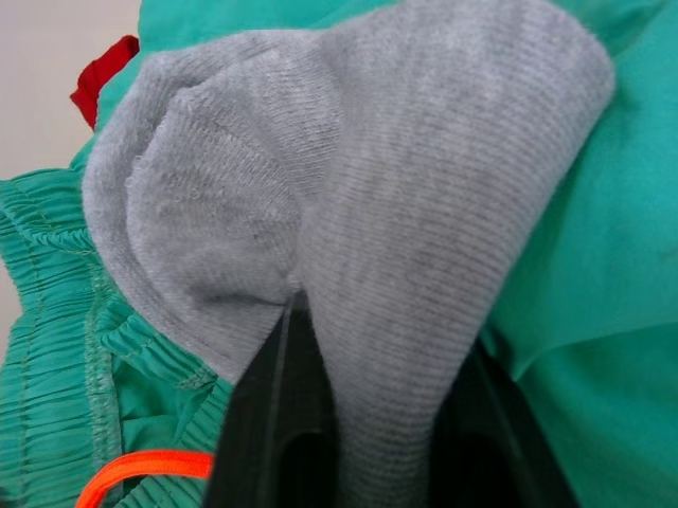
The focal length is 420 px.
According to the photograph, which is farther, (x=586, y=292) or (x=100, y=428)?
(x=100, y=428)

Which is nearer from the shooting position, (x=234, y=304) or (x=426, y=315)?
(x=426, y=315)

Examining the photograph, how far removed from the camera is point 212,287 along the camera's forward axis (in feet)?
0.288

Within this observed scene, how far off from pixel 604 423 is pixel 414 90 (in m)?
0.064

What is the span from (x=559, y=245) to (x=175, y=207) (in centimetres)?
7.4

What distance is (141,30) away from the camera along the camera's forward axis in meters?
0.152

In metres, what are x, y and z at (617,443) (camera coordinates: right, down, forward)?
(0.047, 0.033, 0.070)

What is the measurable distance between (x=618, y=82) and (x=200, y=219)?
8.0cm

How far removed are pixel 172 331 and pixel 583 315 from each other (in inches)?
3.19

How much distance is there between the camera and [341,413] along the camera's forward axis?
0.198 feet

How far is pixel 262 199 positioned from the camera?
9.0 centimetres

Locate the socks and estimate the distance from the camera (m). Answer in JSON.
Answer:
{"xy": [372, 191], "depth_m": 0.059}

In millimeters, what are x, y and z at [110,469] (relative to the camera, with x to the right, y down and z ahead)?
(-52, 50, 92)

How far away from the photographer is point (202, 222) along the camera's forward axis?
89mm

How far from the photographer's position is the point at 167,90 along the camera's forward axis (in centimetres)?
9.0

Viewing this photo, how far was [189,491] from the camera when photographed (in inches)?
3.56

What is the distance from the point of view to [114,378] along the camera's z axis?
113 mm
